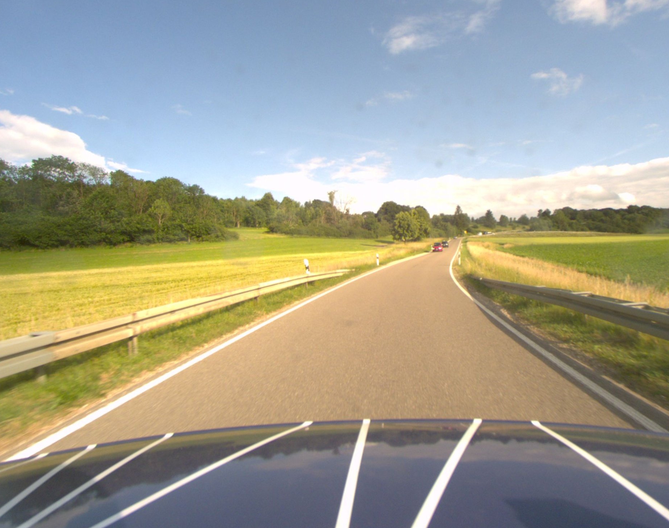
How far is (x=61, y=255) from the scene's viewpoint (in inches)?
3100

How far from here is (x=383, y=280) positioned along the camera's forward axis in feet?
55.0

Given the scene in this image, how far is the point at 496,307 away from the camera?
8.81 meters

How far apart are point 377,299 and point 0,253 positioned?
105 m

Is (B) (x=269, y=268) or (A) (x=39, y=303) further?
(B) (x=269, y=268)

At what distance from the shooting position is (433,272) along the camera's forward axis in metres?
21.1

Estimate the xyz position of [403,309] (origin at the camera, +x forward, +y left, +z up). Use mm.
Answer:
(9053, -1990, -1274)

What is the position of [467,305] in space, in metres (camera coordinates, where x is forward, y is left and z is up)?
(9.45, -4.01, -1.24)

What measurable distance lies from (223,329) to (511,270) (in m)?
15.4

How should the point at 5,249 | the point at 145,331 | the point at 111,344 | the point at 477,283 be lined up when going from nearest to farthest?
the point at 111,344, the point at 145,331, the point at 477,283, the point at 5,249

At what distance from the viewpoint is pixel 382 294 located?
12.0 meters

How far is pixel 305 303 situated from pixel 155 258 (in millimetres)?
71517

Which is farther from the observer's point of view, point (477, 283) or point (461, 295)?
point (477, 283)

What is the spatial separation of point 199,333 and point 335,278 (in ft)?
31.8

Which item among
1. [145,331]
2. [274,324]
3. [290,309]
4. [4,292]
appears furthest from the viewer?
[4,292]

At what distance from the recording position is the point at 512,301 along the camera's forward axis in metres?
8.74

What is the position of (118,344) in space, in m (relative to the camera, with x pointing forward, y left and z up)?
(4.59, 2.75, -1.04)

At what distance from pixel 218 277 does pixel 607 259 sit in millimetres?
51332

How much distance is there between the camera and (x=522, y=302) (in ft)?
24.8

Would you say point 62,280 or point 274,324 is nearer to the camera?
point 274,324

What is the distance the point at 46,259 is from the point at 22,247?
23172 mm

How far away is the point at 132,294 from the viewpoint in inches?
1166

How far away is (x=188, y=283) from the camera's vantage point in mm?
33892
